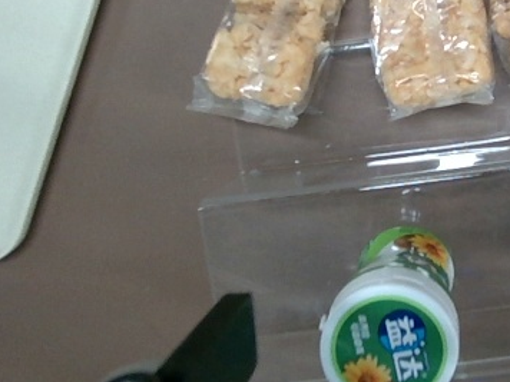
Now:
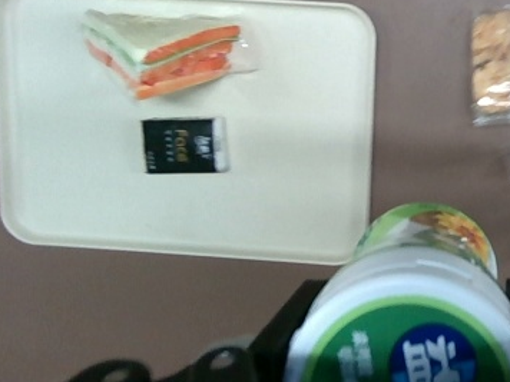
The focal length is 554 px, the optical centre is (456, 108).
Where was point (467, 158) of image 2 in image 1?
[204, 159]
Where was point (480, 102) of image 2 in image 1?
[208, 75]
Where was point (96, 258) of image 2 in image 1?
out of view
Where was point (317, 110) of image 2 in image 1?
[9, 32]
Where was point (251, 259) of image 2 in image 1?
out of view
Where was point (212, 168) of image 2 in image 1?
out of view
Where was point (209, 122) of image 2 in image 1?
out of view
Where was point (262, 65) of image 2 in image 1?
out of view
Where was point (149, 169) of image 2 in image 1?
out of view
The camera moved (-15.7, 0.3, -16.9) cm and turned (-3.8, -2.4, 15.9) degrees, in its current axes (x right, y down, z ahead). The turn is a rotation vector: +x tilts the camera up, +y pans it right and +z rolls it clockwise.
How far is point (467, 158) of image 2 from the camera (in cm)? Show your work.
Same point in image 1: (204, 159)
Lens distortion: small
With the camera's turn undone = (204, 159) rotated by (3.8, 2.4, -15.9) degrees = (251, 184)
Disparity in x = 251 - 467 = -216 px
Pixels from centre = 251 - 456 = -205 px
Depth = (focal length * move right - pixels from centre * move ahead) / disparity = (554 * (-15.7) - (-205) * (-16.9)) / (-216) = (-8697.8 - 3464.5) / (-216) = -12162.3 / (-216) = 56.3 cm
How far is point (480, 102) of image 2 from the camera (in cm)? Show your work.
Same point in image 1: (208, 75)
Lens distortion: small
With the camera's turn undone = (208, 75) rotated by (3.8, 2.4, -15.9) degrees = (230, 104)
Disparity in x = 230 - 480 = -250 px
Pixels from centre = 230 - 456 = -226 px
Depth = (focal length * move right - pixels from centre * move ahead) / disparity = (554 * (-15.7) - (-226) * (-16.9)) / (-250) = (-8697.8 - 3819.4) / (-250) = -12517.2 / (-250) = 50.1 cm
